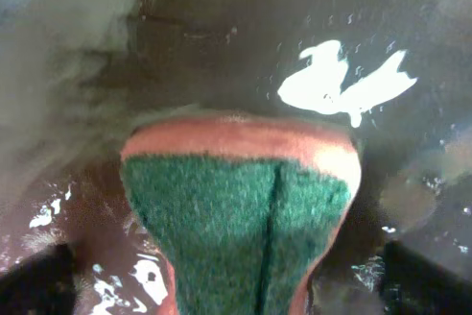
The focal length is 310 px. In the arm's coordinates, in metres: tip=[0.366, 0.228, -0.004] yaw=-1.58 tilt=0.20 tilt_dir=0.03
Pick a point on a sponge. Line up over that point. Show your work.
Sponge: pixel (240, 205)
Going straight down, the gripper lands at: (227, 253)
Offset right in the picture ≈ 0.004 m
Offset up in the picture ≈ 0.025 m
Picture right, in the arm's axes = (cos(yaw), sin(yaw)) = (cos(-1.58), sin(-1.58)) = (-0.009, -1.000)
Picture up, in the arm's axes = (-sin(yaw), cos(yaw)) = (1.000, -0.009)
Move = offset right · picture right + offset up · picture up = 0.004 · (-0.009, -1.000) + 0.025 · (1.000, -0.009) = (0.025, -0.004) m
Target = tip + move = (0.366, 0.228) + (0.025, -0.004) = (0.391, 0.224) m
Length of the move = √(0.025² + (-0.004)²) = 0.025 m
Lined up to begin with (within 0.02 m)? 0.025 ≥ 0.02, so no
